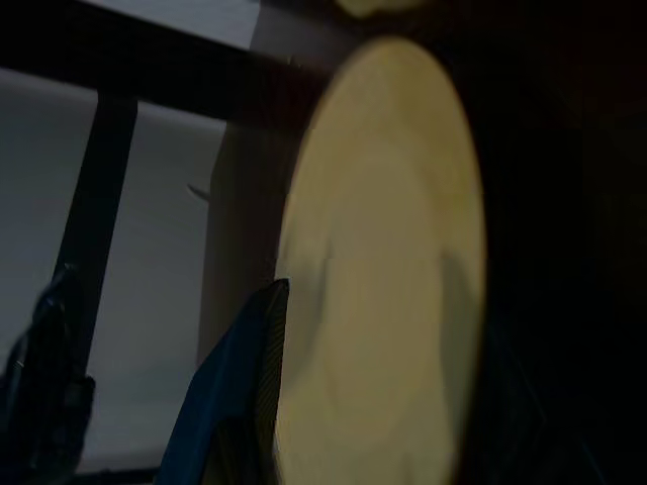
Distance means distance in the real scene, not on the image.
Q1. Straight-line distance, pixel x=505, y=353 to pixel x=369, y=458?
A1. Around 10.2 cm.

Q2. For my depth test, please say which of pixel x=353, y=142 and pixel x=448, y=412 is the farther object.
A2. It's pixel x=353, y=142.

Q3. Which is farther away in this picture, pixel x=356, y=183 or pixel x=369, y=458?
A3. That's pixel x=356, y=183.

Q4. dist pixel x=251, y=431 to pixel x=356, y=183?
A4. 16.3 cm

